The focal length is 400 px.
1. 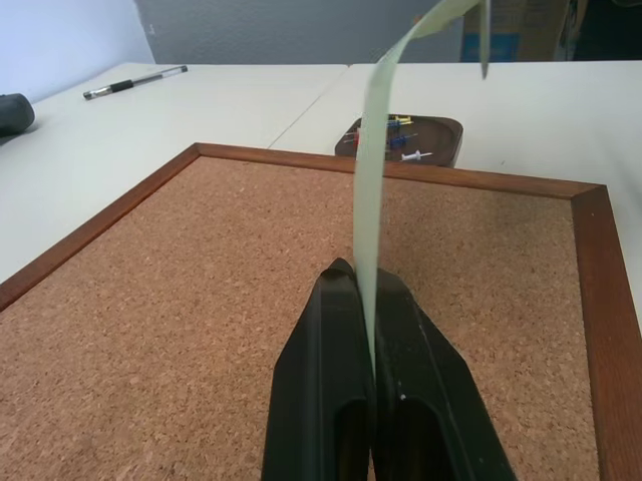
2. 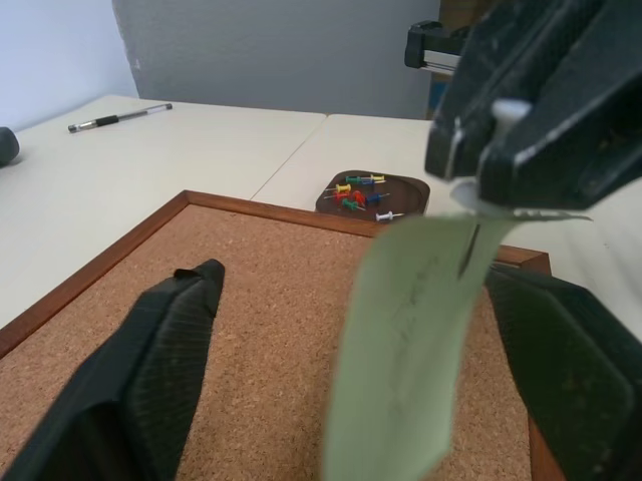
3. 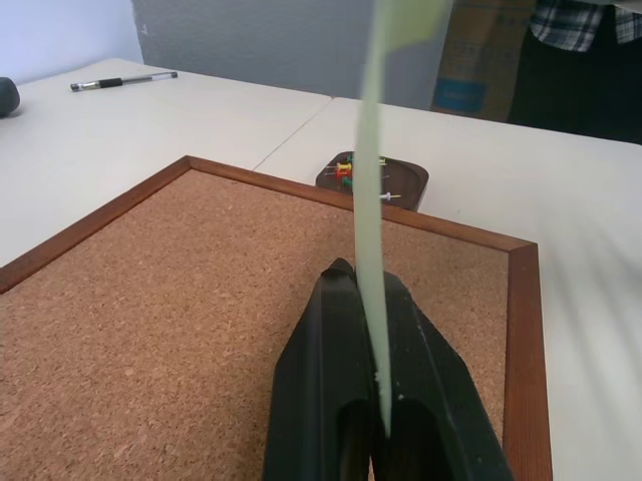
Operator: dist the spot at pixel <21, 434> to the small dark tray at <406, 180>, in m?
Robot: 0.301 meters
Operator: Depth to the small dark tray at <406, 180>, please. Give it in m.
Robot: 0.345 meters
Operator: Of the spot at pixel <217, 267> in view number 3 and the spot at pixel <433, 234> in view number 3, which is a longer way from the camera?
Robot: The spot at pixel <433, 234> in view number 3
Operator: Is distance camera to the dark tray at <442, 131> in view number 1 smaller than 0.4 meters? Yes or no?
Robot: Yes
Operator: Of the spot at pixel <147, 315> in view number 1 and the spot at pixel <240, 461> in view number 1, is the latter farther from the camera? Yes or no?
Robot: No
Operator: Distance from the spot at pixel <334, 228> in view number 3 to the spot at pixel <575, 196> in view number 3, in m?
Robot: 0.234 meters
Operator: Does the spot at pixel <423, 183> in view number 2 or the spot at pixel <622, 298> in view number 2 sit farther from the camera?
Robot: The spot at pixel <423, 183> in view number 2
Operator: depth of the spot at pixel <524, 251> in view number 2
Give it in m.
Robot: 0.267 meters
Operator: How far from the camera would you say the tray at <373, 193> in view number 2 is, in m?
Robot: 0.343 meters
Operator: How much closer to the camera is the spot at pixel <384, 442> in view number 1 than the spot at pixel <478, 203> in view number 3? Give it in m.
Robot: 0.269 meters
